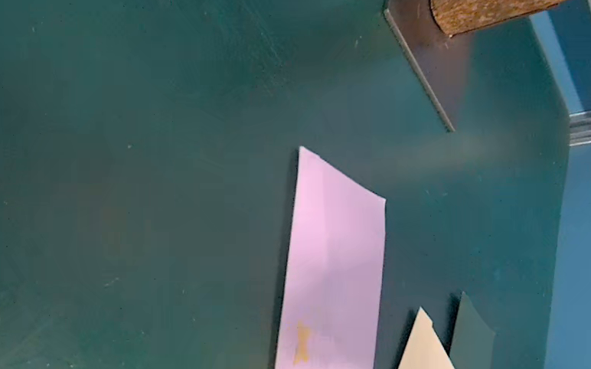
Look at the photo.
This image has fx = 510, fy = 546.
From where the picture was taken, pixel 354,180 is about 370 millimeters away.
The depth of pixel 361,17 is 389 millimeters.
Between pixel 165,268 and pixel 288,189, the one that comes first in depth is pixel 165,268.
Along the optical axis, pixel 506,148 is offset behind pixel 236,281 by 364 millimeters.
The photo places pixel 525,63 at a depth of 691 millimeters.
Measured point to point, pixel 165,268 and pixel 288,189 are 102 millimeters apart.
